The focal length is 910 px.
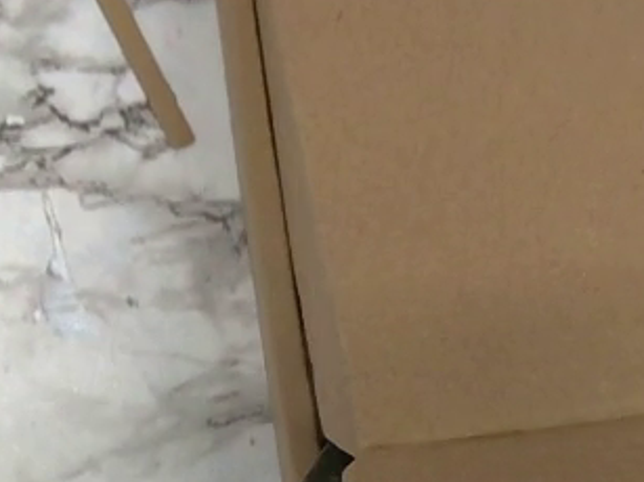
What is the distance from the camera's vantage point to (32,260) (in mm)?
180

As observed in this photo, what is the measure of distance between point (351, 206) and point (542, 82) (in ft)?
0.126

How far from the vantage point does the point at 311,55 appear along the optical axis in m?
0.149

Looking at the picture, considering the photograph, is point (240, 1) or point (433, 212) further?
point (240, 1)

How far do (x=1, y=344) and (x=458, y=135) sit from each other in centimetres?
9.6

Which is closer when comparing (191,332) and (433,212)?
(433,212)

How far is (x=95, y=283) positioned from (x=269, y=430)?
44 mm

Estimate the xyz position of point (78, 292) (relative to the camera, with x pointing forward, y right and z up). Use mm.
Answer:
(180, -46, -10)

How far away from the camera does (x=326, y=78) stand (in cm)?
14.6

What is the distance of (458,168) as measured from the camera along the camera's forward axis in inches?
5.41

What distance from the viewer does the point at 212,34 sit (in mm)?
193

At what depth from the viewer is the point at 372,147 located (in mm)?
139

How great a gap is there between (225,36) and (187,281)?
0.156 ft

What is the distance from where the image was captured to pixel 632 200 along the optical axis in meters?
0.135

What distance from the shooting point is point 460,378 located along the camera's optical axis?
120 mm

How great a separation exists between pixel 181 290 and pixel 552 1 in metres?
0.087

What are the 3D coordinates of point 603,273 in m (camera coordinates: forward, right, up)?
(0.128, 0.040, -0.005)

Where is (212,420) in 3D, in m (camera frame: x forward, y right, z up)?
(0.178, -0.021, -0.035)

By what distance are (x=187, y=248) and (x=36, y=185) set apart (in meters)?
0.031

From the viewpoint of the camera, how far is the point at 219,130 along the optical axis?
18.9 centimetres
